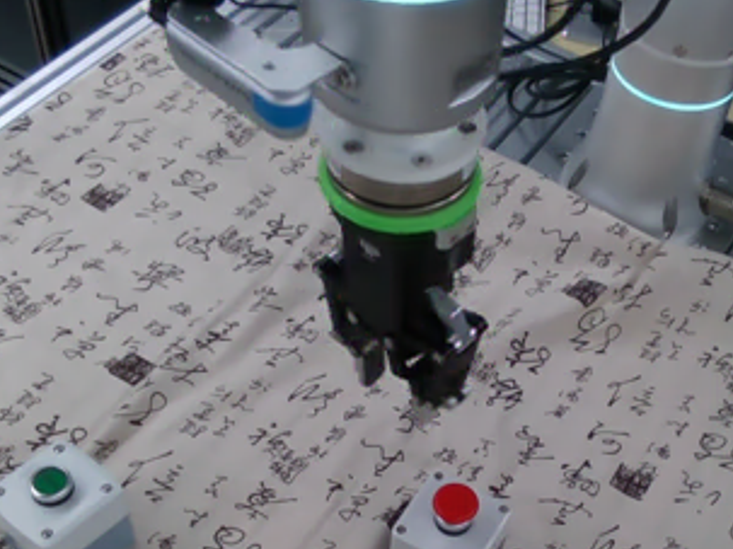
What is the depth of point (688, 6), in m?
0.943
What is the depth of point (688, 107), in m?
1.019
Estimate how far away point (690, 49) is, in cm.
97.1
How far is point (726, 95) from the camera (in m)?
1.031
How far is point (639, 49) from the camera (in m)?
0.996
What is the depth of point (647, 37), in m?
0.983
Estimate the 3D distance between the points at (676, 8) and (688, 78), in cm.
6.8
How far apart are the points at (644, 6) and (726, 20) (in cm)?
7.4
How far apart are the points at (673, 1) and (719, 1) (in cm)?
3.9
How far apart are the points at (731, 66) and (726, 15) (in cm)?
6.1
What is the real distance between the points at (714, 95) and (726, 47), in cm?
5.3
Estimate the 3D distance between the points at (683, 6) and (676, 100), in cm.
9.3
